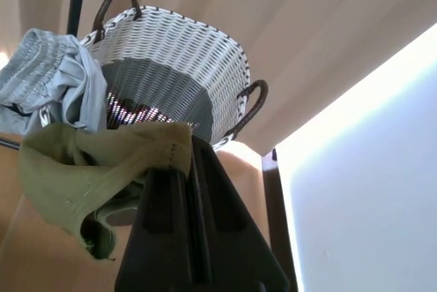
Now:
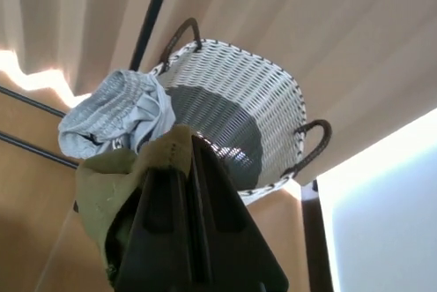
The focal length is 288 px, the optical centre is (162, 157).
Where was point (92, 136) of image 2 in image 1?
[15, 106]
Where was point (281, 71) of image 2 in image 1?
[227, 39]
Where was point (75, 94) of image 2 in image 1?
hidden
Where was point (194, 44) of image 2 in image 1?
[132, 11]
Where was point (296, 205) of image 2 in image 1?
[257, 177]
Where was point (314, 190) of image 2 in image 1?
[274, 159]
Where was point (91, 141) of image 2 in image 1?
[17, 112]
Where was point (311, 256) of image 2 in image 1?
[273, 223]
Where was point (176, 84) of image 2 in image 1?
[122, 56]
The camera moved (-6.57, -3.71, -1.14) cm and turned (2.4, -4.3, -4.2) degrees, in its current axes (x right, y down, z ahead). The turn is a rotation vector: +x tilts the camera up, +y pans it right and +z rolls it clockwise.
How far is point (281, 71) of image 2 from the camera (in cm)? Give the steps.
In image 1: (227, 39)
Lens distortion: small
Corrected for the turn = (227, 39) rotated by (-2.4, 4.3, 4.2) degrees = (257, 56)
Shift in x = 257 - 281 = -24 px
Pixels from centre = 257 - 162 = 95 px
Depth = (focal length * move right - pixels from centre * move ahead) / shift = (288 * (-6.57) - 95 * (-1.14)) / (-24) = (-1892.16 - (-108.3)) / (-24) = -1783.86 / (-24) = 74.3 cm
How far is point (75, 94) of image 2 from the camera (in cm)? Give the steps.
In image 1: hidden, so can't triangulate
Depth ≈ 97.1 cm
